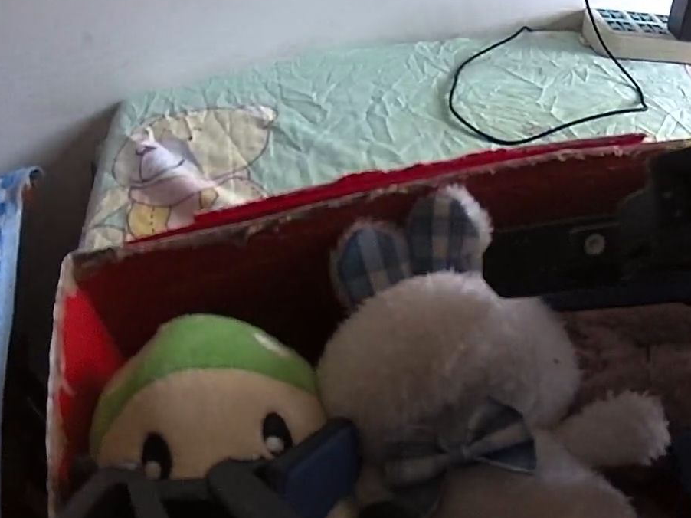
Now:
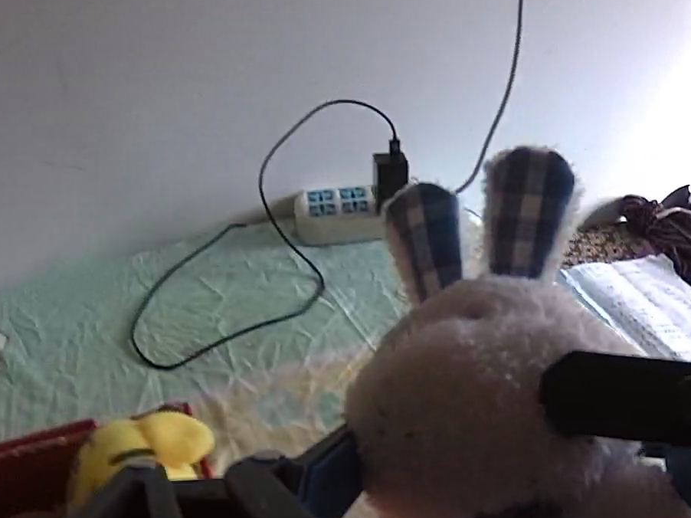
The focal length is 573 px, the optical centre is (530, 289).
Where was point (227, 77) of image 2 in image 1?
out of view
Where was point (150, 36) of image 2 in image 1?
out of view
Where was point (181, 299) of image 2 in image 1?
[496, 85]
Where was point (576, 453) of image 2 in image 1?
moved
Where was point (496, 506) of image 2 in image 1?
moved
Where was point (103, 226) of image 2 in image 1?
[384, 9]
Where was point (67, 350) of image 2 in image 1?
[370, 121]
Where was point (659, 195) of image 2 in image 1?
out of view
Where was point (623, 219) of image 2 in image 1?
out of view
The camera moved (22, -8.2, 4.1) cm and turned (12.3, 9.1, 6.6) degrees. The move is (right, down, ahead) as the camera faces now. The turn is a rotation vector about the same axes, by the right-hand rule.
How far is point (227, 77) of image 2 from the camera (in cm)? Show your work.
Match in image 1: out of view, so can't triangulate
Estimated depth ≈ 54.0 cm
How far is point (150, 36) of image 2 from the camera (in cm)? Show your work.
Match in image 1: out of view, so can't triangulate
Estimated depth ≈ 45.7 cm
